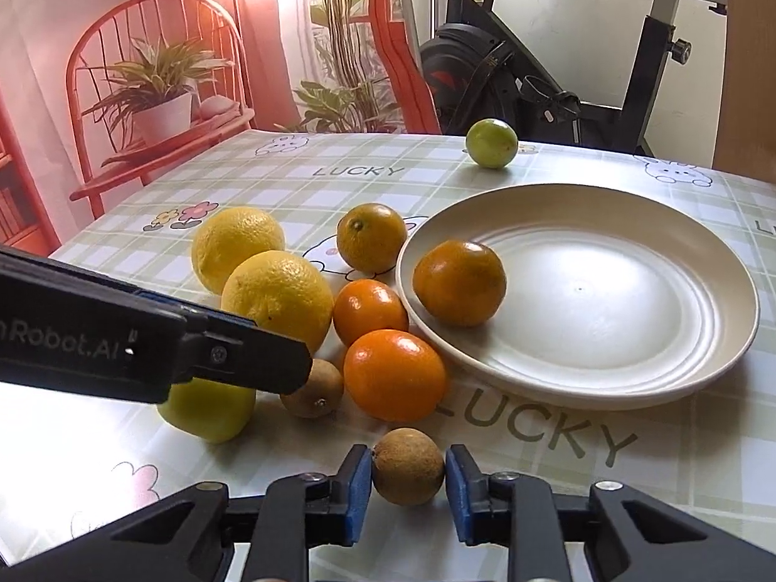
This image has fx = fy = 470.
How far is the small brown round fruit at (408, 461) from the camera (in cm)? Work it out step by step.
True size ≈ 2.4 cm
Edges: (408, 428), (408, 506)
Apparent size = 506 - 428 = 78 px
Distance from the camera = focal length * true size / apparent size = 470 * 2.4 / 78 = 14.5 cm
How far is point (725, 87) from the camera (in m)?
0.43
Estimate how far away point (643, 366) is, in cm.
19.5
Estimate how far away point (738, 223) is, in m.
0.29
